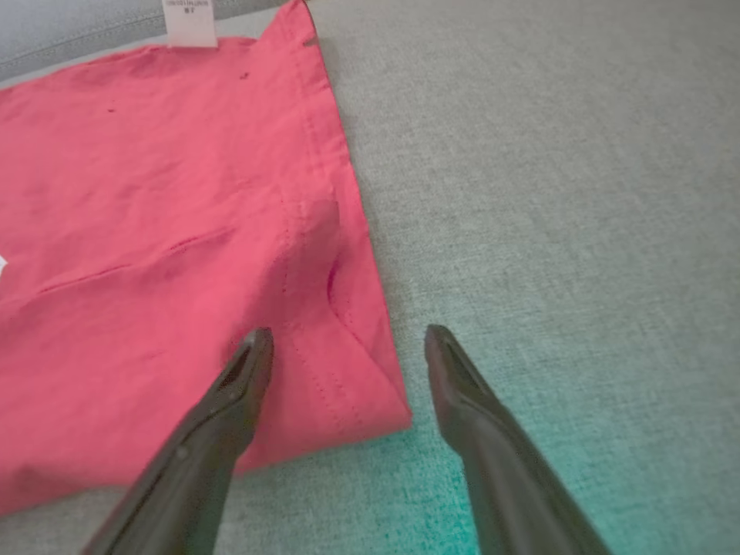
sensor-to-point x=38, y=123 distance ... 186 mm
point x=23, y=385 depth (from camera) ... 103 mm
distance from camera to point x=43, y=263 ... 131 mm
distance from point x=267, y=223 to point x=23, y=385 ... 89 mm
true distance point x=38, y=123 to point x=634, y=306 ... 277 mm
